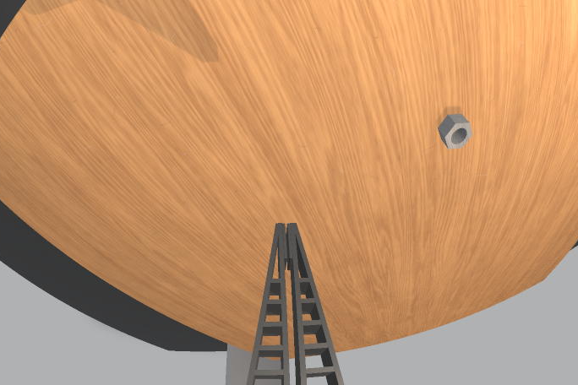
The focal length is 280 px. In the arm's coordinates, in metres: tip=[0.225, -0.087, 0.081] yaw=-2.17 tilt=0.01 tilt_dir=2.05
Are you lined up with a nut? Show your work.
Nut: pixel (459, 135)
Where the gripper would land: (277, 119)
Offset right in the image ≈ 0.154 m
Offset up in the image ≈ -0.002 m
Image right, in the arm's axes = (cos(yaw), sin(yaw)) = (cos(-2.17), sin(-2.17)) = (-0.564, -0.826)
Image up, in the arm's axes = (-sin(yaw), cos(yaw)) = (0.826, -0.564)
Move = offset right * image right + offset up * image up = 0.154 * (-0.564, -0.826) + (-0.002) * (0.826, -0.564) = (-0.089, -0.126) m
New position = tip + move = (0.225, -0.087) + (-0.089, -0.126) = (0.136, -0.213) m
Length of the move = sqrt((-0.089)^2 + (-0.126)^2) = 0.154 m
Lined up (within 0.02 m)? 0.154 >= 0.02, so no
